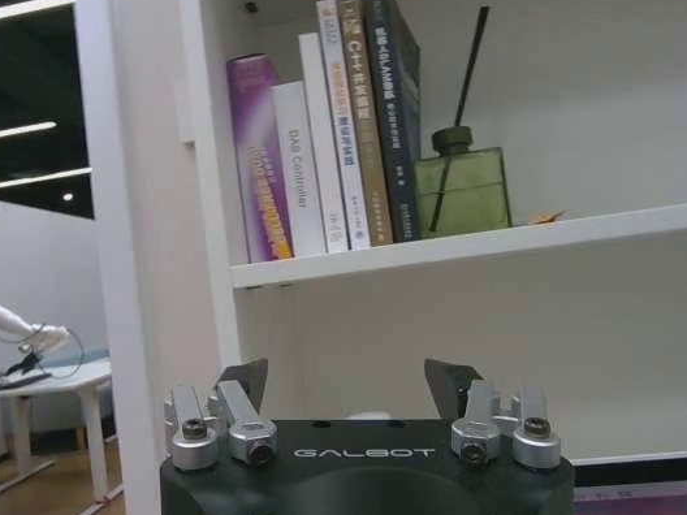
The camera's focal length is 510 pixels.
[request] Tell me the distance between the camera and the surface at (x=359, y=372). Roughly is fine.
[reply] 0.64 m.
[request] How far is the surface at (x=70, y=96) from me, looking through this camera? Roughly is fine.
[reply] 5.05 m.
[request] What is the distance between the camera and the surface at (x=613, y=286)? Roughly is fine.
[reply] 0.62 m.
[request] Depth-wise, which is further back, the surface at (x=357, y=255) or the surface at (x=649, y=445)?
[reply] The surface at (x=649, y=445).
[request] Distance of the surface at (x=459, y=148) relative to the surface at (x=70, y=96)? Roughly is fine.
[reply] 5.57 m.
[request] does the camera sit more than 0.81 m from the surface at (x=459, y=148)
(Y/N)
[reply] N.
